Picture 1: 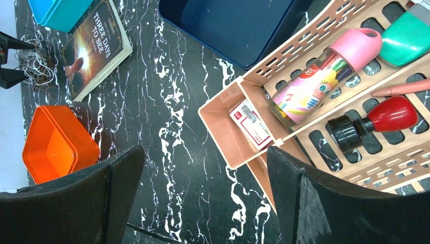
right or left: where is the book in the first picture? Left
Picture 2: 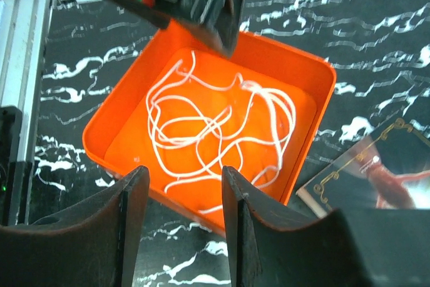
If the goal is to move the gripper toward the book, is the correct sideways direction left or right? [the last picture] Right
